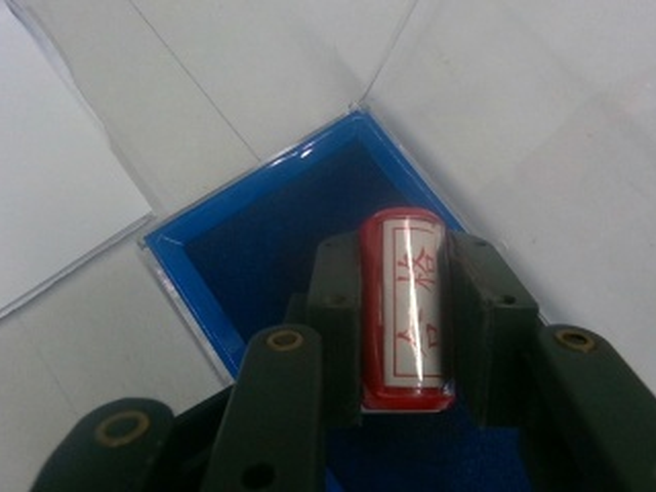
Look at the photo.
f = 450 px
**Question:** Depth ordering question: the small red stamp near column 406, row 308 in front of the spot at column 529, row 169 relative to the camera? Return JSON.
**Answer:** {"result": true}

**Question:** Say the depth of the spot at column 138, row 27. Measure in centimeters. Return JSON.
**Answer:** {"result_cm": 18.1}

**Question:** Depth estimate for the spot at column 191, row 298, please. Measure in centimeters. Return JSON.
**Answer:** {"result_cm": 13.3}

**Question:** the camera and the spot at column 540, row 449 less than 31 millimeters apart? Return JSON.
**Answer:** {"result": false}

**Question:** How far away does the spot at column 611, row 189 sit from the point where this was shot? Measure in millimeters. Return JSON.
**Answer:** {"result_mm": 164}

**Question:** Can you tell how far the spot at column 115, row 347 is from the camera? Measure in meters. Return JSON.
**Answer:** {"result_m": 0.143}

